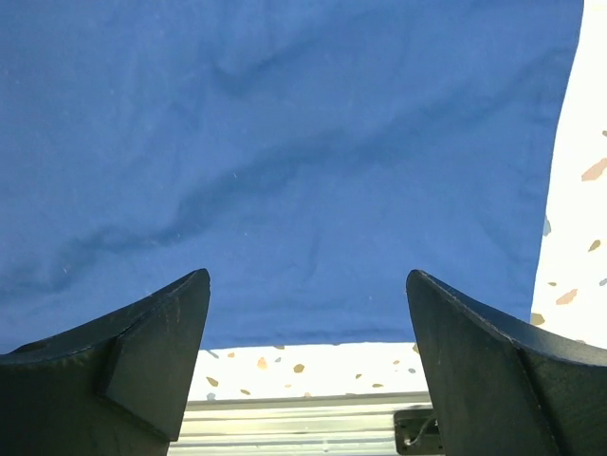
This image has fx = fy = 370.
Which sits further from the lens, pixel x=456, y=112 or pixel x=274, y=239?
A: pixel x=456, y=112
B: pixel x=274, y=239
B

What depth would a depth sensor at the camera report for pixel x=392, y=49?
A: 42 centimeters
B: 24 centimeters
B

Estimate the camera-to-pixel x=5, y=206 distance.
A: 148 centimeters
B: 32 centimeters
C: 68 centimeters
B

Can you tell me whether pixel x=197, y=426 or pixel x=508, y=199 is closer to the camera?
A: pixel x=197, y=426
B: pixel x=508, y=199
B

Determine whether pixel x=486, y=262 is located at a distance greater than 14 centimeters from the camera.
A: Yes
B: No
A

